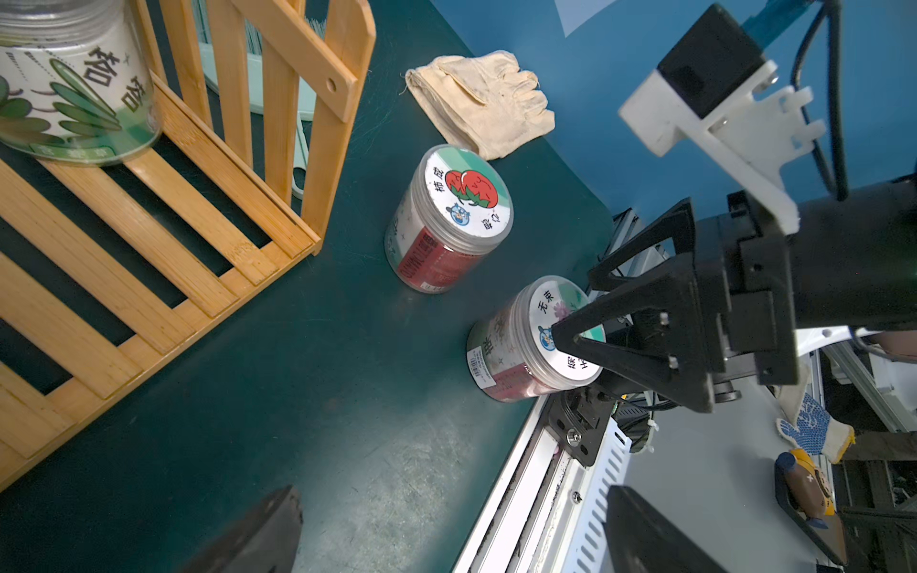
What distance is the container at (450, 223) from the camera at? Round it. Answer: ~22 cm
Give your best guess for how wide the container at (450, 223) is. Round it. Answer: ~8 cm
